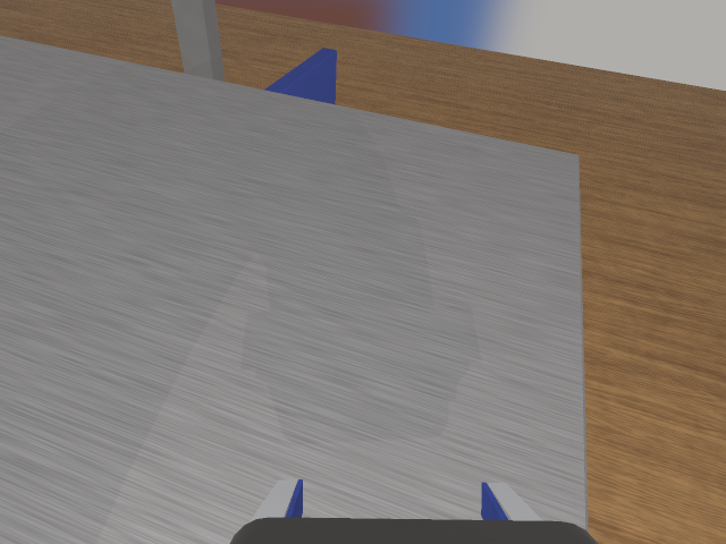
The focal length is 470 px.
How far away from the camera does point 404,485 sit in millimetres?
217

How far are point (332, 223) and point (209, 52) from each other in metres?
1.243

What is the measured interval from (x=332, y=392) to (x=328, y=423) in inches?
0.72

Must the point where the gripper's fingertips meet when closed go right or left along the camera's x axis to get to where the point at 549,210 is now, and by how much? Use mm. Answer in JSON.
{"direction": "right", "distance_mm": 150}

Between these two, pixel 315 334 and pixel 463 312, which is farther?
pixel 463 312

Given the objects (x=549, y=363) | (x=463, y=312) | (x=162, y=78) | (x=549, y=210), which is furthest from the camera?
(x=162, y=78)

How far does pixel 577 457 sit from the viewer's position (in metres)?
0.233

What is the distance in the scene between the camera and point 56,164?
1.314 feet

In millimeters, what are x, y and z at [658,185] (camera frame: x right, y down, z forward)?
(1498, -440, 2361)

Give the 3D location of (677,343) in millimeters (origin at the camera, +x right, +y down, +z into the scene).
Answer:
(1056, 242, 1563)

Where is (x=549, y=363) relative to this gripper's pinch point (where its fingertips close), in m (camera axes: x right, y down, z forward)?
(0.101, -0.025, 0.112)

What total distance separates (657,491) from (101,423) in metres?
1.381

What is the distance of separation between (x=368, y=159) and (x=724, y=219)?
2.403 metres

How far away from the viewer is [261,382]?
25.3 cm

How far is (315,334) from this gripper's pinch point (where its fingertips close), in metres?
0.129

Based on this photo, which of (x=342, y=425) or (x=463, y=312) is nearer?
(x=342, y=425)

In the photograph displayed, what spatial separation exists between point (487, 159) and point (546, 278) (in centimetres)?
17.3

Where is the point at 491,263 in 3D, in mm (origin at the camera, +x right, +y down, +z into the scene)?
(94, -6, 342)

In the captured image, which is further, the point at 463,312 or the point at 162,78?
the point at 162,78

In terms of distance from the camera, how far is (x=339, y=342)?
0.909ft

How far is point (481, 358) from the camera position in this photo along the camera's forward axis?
0.904ft

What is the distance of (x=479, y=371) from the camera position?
269mm

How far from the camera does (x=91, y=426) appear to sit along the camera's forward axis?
0.748ft

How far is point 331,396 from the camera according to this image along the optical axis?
9.84 inches

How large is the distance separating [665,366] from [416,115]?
6.302 ft

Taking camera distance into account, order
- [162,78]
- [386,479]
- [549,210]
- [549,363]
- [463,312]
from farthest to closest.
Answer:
[162,78]
[549,210]
[463,312]
[549,363]
[386,479]
